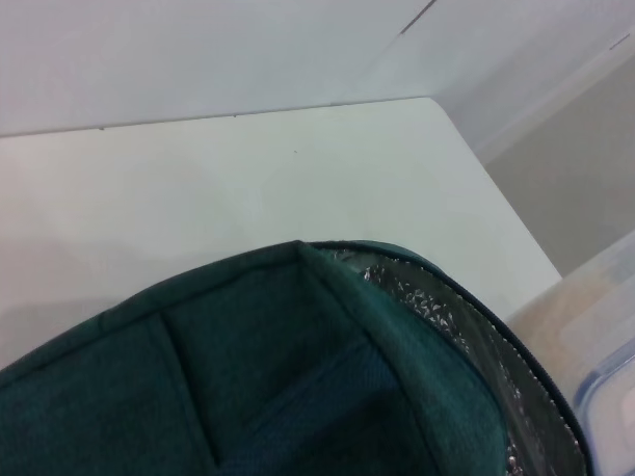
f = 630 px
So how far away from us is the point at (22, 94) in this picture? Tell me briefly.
Around 37.2 cm.

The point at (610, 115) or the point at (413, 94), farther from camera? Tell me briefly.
It's the point at (610, 115).

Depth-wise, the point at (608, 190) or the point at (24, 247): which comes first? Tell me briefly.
It's the point at (24, 247).

